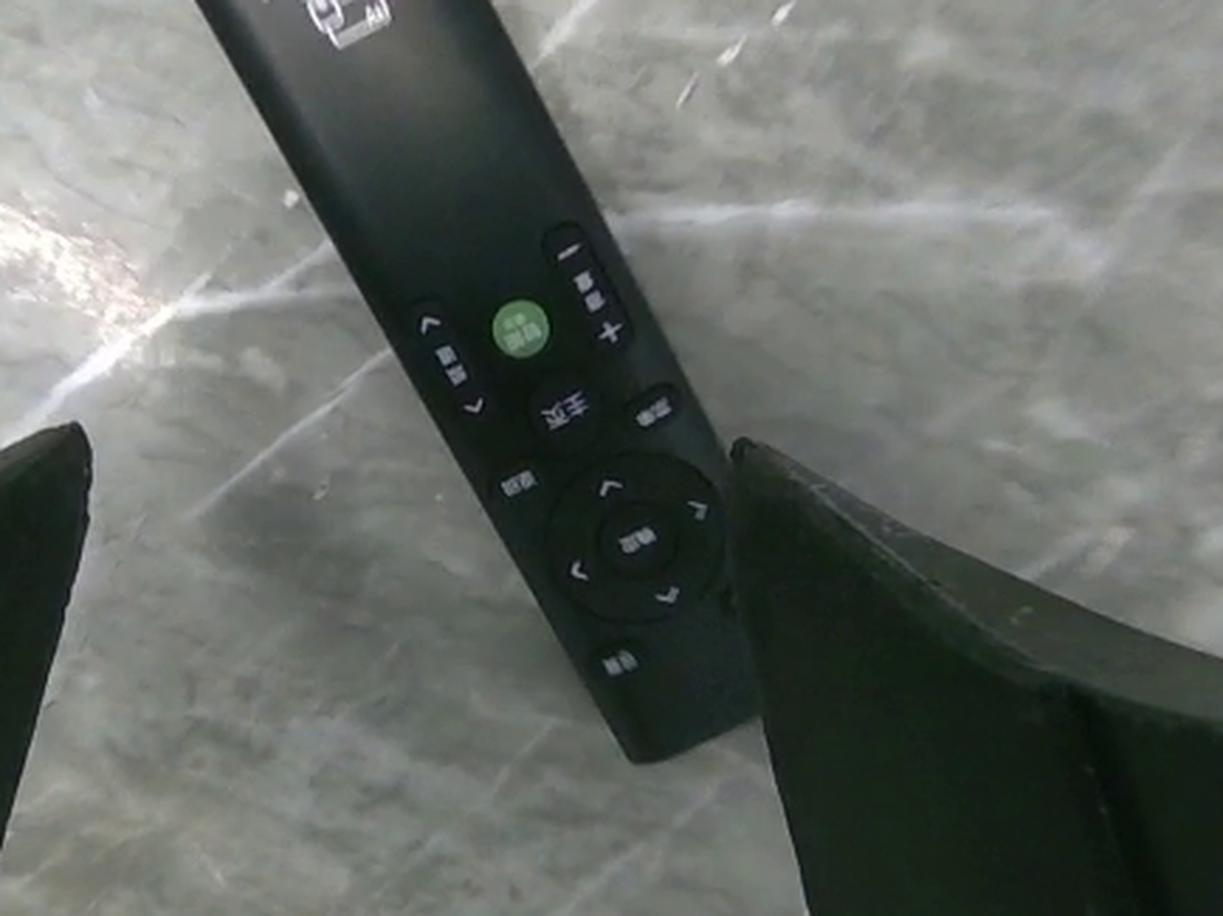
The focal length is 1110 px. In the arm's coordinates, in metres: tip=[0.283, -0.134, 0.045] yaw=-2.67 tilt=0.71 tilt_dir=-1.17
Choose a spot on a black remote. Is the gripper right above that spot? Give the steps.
Black remote: at (356, 26)
Spot straight below the gripper: (404, 394)
Error right in the image ≈ -0.007 m
Error up in the image ≈ 0.060 m
Image right, in the arm's axes = (cos(yaw), sin(yaw)) = (cos(-2.67), sin(-2.67)) = (-0.891, -0.454)
Image up, in the arm's axes = (-sin(yaw), cos(yaw)) = (0.454, -0.891)
Move = error right × image right + error up × image up = -0.007 × (-0.891, -0.454) + 0.060 × (0.454, -0.891) = (0.033, -0.050) m
Goal = tip + move = (0.283, -0.134) + (0.033, -0.050) = (0.316, -0.184) m
Length of the move = √(0.033² + (-0.050)²) = 0.060 m
Lined up (within 0.02 m)? 0.060 ≥ 0.02, so no
